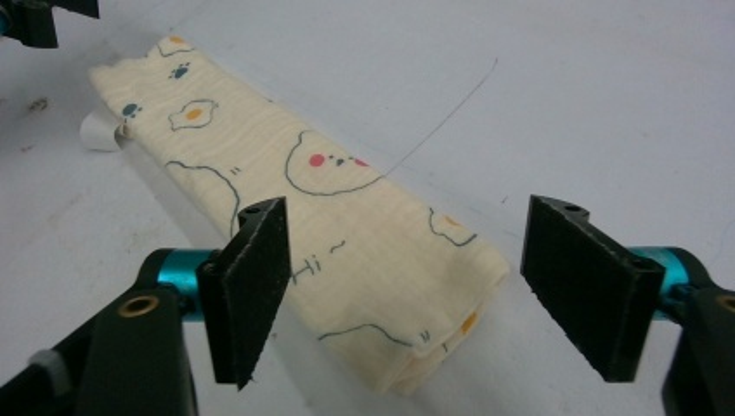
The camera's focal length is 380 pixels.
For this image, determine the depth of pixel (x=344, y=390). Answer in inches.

Close to 5.7 in.

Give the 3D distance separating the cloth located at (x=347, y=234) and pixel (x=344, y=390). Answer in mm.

It comes to 61 mm.

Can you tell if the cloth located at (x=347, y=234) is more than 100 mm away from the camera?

yes

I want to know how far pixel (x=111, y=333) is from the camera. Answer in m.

It's roughly 0.057 m from the lens.

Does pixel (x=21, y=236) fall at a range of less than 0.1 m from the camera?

no

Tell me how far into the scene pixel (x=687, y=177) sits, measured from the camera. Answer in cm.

16.2 cm from the camera.

